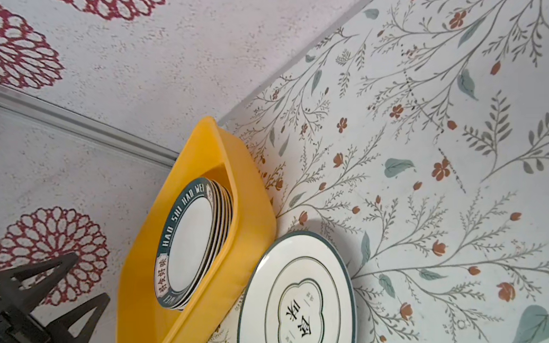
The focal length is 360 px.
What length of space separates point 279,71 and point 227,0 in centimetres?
11.5

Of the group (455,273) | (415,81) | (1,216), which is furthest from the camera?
(1,216)

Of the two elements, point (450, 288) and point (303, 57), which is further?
point (303, 57)

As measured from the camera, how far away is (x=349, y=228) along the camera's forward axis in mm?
341

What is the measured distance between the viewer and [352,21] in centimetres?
44.1

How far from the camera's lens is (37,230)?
70.4cm

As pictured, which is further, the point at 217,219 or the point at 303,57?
the point at 303,57

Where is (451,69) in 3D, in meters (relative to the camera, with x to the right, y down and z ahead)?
(0.157, -0.084, 0.299)

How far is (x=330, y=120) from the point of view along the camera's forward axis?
41.7 centimetres

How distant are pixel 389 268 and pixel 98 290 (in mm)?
632

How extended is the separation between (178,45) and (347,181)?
1.221ft

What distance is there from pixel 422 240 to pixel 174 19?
0.459m

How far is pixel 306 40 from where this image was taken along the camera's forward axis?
543 mm

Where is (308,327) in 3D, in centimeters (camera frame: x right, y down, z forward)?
(3.6, 14.5, 34.2)

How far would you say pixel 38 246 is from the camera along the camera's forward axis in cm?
69.5

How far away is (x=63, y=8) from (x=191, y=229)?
1.109 ft

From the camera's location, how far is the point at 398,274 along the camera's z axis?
279 millimetres

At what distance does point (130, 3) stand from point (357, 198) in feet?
1.357

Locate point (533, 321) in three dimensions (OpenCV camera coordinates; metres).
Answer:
(0.158, 0.085, 0.191)

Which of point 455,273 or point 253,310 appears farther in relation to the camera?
point 253,310

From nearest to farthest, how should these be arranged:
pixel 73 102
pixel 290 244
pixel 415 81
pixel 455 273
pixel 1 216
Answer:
pixel 455 273
pixel 415 81
pixel 290 244
pixel 1 216
pixel 73 102

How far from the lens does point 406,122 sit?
0.322 metres

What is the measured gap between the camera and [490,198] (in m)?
0.236
